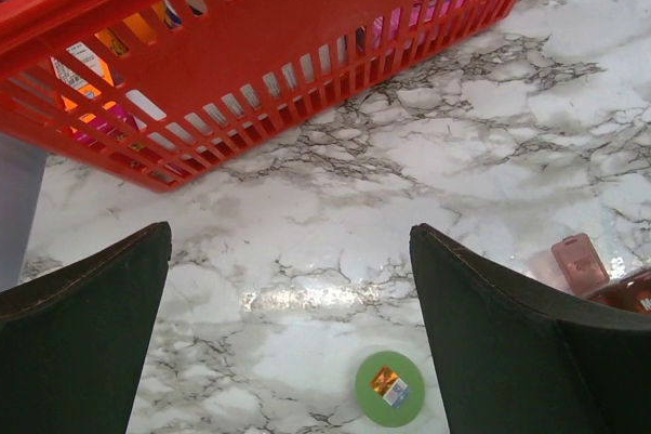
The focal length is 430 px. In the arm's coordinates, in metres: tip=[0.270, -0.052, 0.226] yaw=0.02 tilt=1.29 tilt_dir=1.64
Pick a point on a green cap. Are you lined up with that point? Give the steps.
Green cap: pixel (389, 385)
Where the gripper would land if lowered vertically: (340, 307)
Error right in the image ≈ 0.035 m
Error up in the image ≈ -0.057 m
Image right, in the arm's axes = (cos(yaw), sin(yaw)) = (cos(0.02), sin(0.02)) = (1.000, 0.020)
Image up, in the arm's axes = (-sin(yaw), cos(yaw)) = (-0.020, 1.000)
Move = error right * image right + error up * image up = 0.035 * (1.000, 0.020) + (-0.057) * (-0.020, 1.000) = (0.036, -0.056) m
Target = tip + move = (0.270, -0.052) + (0.036, -0.056) = (0.306, -0.108) m
Length of the move = sqrt(0.036^2 + (-0.056)^2) = 0.067 m
Lined up (within 0.02 m)? 0.067 >= 0.02, so no
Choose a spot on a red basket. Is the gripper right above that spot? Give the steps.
Red basket: pixel (318, 28)
Where the gripper would land if lowered vertically: (340, 307)
Error right in the image ≈ 0.002 m
Error up in the image ≈ 0.162 m
Image right, in the arm's axes = (cos(yaw), sin(yaw)) = (cos(0.02), sin(0.02)) = (1.000, 0.020)
Image up, in the arm's axes = (-sin(yaw), cos(yaw)) = (-0.020, 1.000)
Move = error right * image right + error up * image up = 0.002 * (1.000, 0.020) + 0.162 * (-0.020, 1.000) = (-0.001, 0.162) m
Target = tip + move = (0.270, -0.052) + (-0.001, 0.162) = (0.269, 0.110) m
Length of the move = sqrt((-0.001)^2 + 0.162^2) = 0.162 m
Lined up (within 0.02 m)? 0.162 >= 0.02, so no
